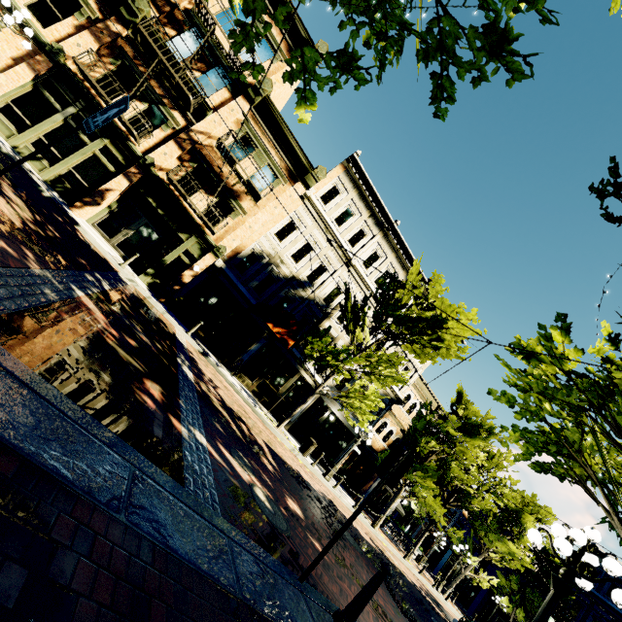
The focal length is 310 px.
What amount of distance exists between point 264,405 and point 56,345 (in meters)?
16.5

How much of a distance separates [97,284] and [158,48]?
13211 mm

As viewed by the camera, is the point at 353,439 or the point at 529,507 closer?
the point at 353,439

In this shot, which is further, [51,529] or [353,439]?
[353,439]

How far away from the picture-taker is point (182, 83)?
48.4ft

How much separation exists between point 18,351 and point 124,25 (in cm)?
1778

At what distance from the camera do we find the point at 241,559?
3.00 m

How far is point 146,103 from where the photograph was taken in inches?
571

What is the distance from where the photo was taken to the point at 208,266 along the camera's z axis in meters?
17.1

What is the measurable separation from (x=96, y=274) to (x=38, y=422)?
764 cm

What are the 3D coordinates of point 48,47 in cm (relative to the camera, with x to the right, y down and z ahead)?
(-1065, -1069, 1259)

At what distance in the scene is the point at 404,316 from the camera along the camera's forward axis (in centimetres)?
1511

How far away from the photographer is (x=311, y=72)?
2.64 meters

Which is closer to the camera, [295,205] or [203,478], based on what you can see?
[203,478]

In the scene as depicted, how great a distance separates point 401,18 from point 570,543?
7.58 metres

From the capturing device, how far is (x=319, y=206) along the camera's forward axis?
1880cm

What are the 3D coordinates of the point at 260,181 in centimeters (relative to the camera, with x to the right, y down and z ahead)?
(-277, -717, 1719)

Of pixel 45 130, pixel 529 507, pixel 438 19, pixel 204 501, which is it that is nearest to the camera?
pixel 438 19

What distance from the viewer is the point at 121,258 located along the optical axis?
50.8 ft

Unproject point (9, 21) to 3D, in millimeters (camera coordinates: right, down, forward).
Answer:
(-9635, -9232, 9930)

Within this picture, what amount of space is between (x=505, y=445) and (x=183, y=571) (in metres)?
7.12

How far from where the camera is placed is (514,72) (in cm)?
191

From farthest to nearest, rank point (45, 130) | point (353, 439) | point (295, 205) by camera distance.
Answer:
point (353, 439)
point (295, 205)
point (45, 130)
